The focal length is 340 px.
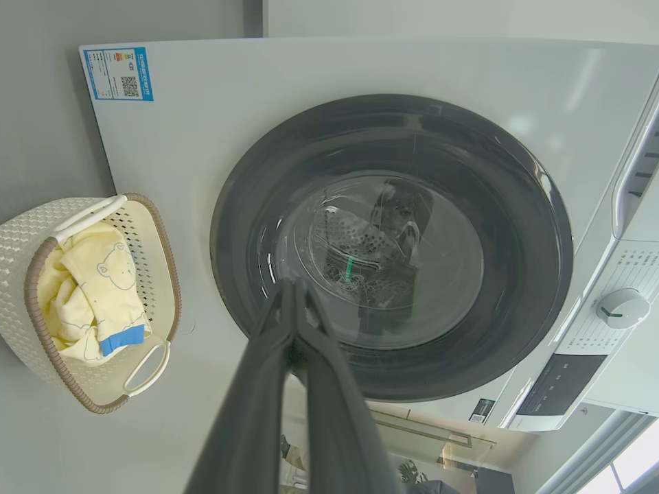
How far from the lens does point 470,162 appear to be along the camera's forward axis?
399 millimetres

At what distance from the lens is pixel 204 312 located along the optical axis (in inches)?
23.63

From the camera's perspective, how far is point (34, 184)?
0.434 m

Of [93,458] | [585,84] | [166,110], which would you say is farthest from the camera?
[93,458]

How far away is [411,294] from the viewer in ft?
1.760

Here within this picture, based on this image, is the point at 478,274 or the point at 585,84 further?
the point at 478,274

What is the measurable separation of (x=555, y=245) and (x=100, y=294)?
580 millimetres

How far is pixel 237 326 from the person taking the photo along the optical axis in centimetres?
55.8

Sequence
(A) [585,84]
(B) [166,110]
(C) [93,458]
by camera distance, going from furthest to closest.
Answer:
(C) [93,458], (B) [166,110], (A) [585,84]

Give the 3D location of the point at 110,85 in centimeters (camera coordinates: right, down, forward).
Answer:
(-29.0, -21.5, 41.1)

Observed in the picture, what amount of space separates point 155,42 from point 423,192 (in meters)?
0.385

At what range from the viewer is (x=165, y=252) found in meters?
0.525

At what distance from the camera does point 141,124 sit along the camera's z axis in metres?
0.433

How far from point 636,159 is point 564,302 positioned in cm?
19.6

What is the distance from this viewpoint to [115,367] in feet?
1.628

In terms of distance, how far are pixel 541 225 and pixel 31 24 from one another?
0.703 metres

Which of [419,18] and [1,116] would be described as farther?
[419,18]

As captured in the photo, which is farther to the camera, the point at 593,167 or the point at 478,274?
the point at 478,274

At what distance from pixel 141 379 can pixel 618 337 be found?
26.70 inches

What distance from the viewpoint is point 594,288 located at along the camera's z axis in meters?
0.454

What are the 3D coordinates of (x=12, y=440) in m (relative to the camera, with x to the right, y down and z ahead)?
(-0.462, 0.287, 0.437)

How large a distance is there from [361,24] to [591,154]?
0.462m

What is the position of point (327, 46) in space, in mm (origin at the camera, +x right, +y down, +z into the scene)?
(-2, -220, 366)
